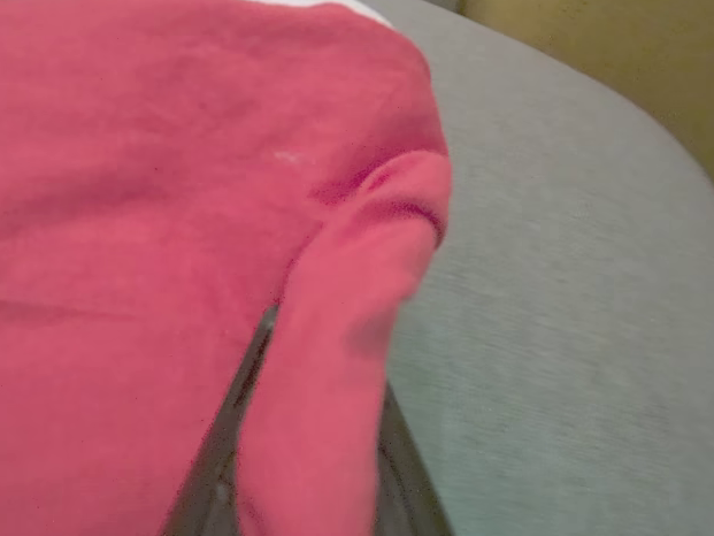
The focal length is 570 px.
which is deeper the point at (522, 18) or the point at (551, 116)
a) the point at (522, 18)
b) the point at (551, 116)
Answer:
a)
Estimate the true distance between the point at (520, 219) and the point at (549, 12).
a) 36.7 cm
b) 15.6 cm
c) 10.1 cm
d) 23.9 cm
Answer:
d)
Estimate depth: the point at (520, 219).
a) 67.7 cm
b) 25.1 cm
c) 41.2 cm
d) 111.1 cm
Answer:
b)
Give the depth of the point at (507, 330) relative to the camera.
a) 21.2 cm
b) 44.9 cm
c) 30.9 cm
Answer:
a)
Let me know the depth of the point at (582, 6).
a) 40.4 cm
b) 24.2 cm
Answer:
a)
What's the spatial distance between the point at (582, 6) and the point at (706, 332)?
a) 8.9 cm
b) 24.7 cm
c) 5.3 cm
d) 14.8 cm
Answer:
b)
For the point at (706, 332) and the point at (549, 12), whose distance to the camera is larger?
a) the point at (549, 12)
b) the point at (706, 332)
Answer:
a)
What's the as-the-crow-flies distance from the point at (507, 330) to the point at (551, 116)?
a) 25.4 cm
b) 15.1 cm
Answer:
b)
